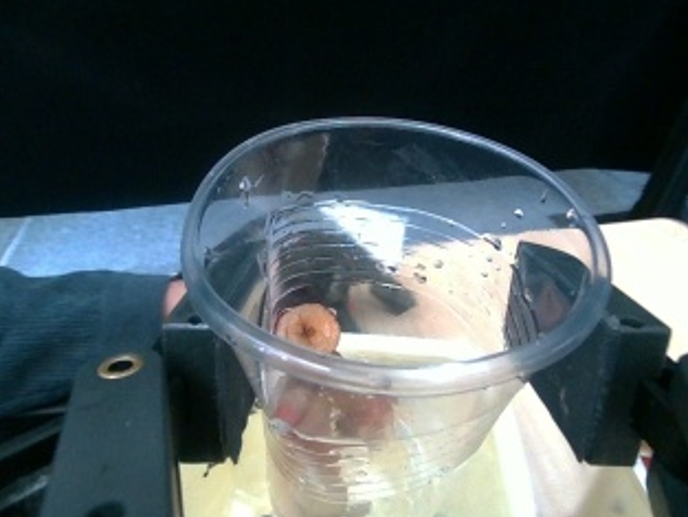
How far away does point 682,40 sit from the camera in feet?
3.873

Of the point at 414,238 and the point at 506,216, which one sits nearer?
the point at 506,216

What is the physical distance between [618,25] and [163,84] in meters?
1.078

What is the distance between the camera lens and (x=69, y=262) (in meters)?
1.388

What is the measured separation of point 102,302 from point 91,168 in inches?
38.62

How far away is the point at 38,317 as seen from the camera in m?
0.345

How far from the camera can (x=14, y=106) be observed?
105.3cm

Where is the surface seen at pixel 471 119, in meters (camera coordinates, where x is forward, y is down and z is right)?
(1.257, -0.365, 0.336)

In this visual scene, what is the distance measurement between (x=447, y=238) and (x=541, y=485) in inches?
10.70

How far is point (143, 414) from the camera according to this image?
2.37 inches

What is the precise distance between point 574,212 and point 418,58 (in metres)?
1.136

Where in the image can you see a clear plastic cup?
(394, 324)

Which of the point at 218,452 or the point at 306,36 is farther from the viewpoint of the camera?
the point at 306,36

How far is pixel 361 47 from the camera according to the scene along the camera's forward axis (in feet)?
3.545

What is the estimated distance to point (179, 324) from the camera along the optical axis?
0.075m

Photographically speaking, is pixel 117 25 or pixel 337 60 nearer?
pixel 117 25

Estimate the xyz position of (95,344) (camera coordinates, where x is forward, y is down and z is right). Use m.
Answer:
(0.341, 0.062, -0.178)

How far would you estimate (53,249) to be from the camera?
1429 millimetres
